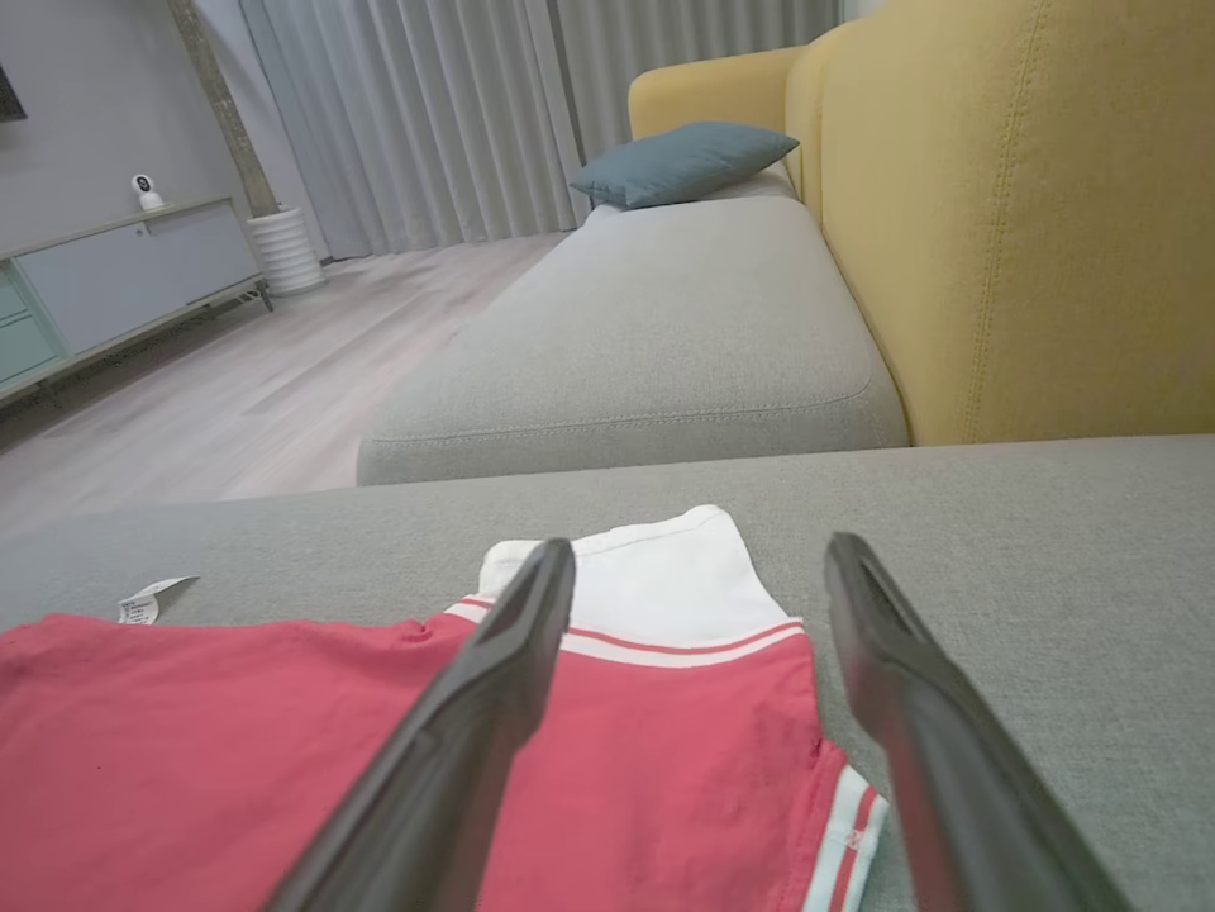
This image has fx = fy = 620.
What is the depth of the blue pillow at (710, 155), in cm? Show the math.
True size ≈ 52.4 cm
Edges: (587, 194), (779, 134)
Size in the image = √((779 − 587)² + (194 − 134)²) = 201 px
Distance from the camera = focal length × true size ÷ size in the image = 620 × 52.4 ÷ 201 = 161.6 cm
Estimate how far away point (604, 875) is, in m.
0.18
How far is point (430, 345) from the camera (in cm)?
203.0
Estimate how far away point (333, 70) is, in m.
3.22
